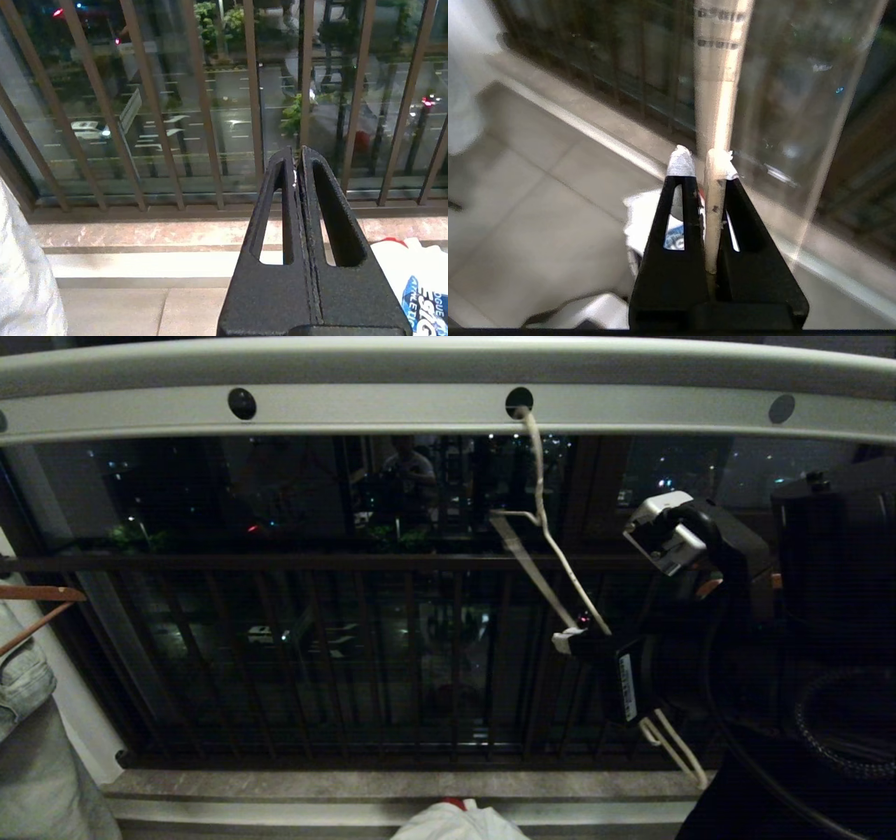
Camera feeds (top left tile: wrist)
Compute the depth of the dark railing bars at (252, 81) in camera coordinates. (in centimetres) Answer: 87.0 cm
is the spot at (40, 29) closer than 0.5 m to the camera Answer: no
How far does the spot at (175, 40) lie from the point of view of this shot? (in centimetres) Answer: 83.3 cm
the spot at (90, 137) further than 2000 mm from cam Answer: no
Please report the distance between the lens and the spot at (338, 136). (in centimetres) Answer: 96.8 cm
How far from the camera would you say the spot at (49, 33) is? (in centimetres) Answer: 86.5 cm
